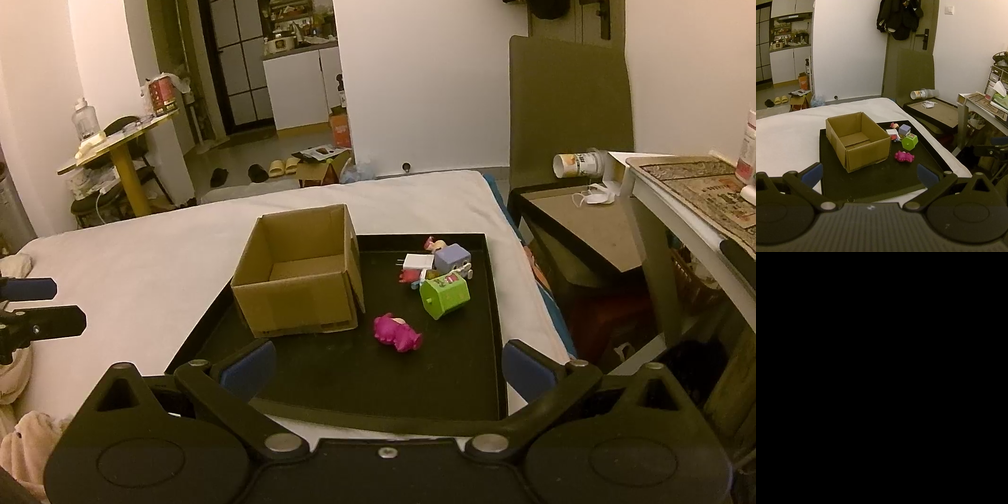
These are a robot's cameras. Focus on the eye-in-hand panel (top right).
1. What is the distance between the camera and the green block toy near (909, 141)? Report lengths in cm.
56.4
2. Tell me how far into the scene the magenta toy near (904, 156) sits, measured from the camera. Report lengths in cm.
50.3
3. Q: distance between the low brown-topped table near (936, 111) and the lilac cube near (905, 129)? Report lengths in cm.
45.6
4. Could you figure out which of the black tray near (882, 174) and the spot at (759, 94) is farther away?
spot at (759, 94)
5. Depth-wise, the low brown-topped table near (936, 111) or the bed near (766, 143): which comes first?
bed
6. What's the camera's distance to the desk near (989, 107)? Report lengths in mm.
488
